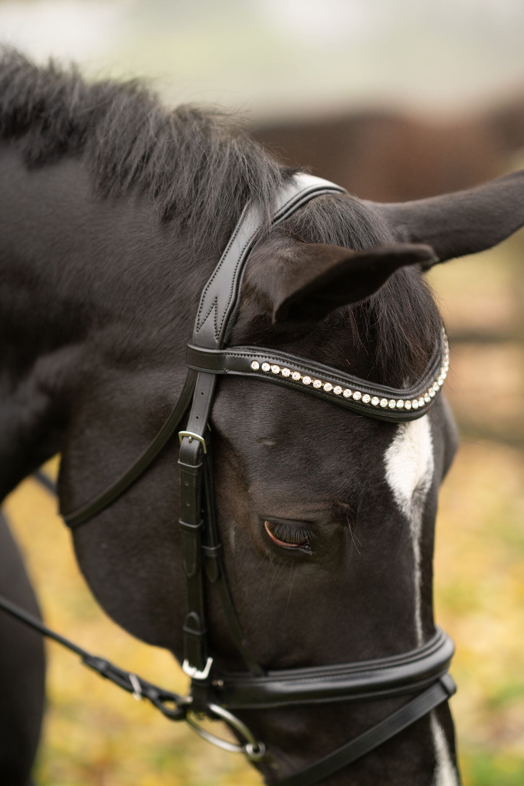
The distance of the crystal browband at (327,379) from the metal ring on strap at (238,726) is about thirty-five centimetres.
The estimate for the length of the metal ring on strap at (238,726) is eight centimetres.
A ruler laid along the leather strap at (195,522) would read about twenty-eight centimetres.
